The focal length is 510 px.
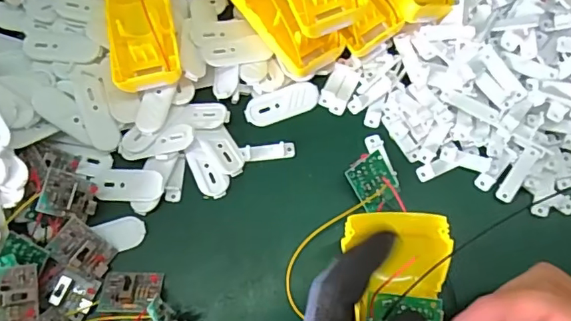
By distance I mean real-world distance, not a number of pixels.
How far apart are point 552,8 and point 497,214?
133 mm

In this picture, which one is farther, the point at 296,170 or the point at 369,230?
the point at 296,170

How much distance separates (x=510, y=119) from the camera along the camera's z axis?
1.023 ft

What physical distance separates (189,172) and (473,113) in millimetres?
184

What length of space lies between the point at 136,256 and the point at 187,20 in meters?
0.16

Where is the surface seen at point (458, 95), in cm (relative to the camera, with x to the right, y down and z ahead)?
(10.9, -4.1, 31.9)

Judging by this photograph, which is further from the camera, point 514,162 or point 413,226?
point 514,162

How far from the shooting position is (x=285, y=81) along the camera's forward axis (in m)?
0.34

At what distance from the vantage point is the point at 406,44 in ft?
1.11

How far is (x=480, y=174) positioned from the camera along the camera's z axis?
12.71 inches

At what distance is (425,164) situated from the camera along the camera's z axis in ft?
1.07

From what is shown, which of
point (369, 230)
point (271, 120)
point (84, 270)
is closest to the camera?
point (369, 230)

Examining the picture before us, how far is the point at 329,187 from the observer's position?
0.33 meters

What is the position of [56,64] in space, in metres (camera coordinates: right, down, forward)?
(-0.148, -0.062, 0.327)

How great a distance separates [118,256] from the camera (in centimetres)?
31.5

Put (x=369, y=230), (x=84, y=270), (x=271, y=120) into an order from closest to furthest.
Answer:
(x=369, y=230) < (x=84, y=270) < (x=271, y=120)

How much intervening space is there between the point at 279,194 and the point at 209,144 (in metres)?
0.06

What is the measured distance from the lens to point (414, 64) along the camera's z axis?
331 mm

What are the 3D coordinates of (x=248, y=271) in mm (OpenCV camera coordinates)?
(-23, 69, 315)

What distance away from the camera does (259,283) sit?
312 mm

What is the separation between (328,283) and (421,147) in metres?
0.14

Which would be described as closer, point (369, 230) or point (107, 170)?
point (369, 230)

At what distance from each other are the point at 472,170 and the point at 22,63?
0.30m
